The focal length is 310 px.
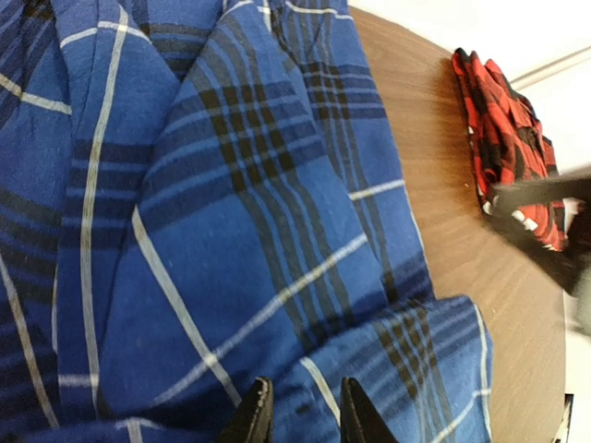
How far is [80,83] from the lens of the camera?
0.257 feet

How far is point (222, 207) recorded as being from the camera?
9.9 centimetres

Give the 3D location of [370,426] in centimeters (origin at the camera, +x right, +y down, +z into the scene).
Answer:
(1.6, 4.7, 6.3)

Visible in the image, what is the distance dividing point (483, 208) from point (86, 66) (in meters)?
0.305

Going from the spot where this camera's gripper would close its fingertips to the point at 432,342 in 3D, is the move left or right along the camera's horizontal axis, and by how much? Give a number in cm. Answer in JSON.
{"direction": "right", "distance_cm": 6.8}

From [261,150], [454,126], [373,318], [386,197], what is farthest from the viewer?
[454,126]

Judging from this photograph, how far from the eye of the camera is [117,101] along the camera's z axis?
9.0cm

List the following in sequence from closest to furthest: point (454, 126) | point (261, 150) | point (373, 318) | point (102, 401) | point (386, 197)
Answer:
point (102, 401) → point (261, 150) → point (373, 318) → point (386, 197) → point (454, 126)

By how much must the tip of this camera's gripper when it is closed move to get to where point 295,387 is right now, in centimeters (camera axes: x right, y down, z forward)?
(-0.4, 0.6, 1.4)

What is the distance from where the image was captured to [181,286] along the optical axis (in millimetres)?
85

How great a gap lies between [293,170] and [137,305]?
0.079 meters

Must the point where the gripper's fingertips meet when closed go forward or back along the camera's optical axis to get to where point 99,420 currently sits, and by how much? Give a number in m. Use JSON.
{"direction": "back", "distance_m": 0.022}

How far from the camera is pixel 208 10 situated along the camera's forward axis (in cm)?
12.0

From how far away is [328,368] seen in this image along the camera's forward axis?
0.381ft

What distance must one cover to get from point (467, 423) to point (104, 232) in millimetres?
215

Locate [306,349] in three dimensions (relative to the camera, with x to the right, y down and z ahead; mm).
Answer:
(1, 45, 113)

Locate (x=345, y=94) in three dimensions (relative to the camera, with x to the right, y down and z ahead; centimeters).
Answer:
(2.5, -7.9, 16.8)

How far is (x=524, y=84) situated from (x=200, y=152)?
67.1cm

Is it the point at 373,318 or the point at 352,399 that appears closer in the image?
the point at 352,399

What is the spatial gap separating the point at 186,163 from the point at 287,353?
0.074 meters

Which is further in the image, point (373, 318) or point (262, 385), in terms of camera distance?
point (373, 318)

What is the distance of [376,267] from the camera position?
0.147 metres

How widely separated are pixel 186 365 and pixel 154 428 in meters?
0.024

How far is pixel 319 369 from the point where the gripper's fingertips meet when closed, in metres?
0.021

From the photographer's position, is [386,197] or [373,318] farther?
[386,197]

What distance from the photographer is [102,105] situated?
0.086 m

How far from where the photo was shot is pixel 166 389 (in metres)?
0.079
